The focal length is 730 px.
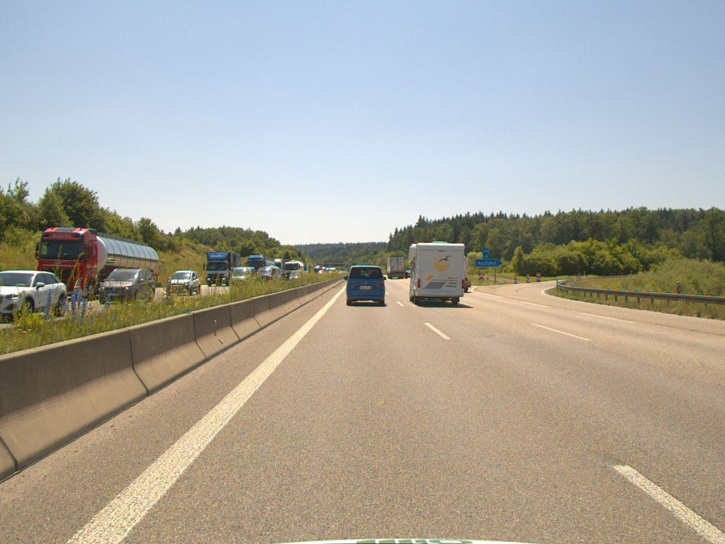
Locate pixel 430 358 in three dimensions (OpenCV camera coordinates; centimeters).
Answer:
(124, 150, 1335)

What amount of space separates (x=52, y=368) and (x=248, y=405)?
246cm

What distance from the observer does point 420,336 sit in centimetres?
1793

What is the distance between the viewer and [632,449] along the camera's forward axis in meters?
6.38

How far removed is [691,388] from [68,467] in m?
8.03

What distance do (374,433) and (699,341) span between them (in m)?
12.9

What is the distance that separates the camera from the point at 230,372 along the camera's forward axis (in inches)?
445

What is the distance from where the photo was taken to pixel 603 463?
595cm

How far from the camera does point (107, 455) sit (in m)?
6.18

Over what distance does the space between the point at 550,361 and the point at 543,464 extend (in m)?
7.37

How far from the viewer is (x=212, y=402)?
8.71 metres

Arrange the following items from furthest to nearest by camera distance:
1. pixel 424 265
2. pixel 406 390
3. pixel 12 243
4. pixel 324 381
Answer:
pixel 12 243 > pixel 424 265 > pixel 324 381 > pixel 406 390

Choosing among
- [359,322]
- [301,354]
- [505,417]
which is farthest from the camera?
[359,322]

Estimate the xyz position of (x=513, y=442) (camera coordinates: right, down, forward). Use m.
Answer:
(1.39, 1.50, 6.73)

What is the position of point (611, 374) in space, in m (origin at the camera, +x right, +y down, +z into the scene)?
(3.89, 1.53, 11.37)

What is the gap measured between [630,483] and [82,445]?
462 centimetres

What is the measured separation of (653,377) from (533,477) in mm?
6189

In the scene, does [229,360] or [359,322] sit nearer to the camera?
[229,360]

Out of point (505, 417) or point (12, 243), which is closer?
point (505, 417)

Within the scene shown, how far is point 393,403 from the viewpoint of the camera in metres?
8.67

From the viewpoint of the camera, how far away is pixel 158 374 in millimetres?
9760

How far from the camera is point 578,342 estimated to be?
1683cm

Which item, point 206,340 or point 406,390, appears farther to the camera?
point 206,340
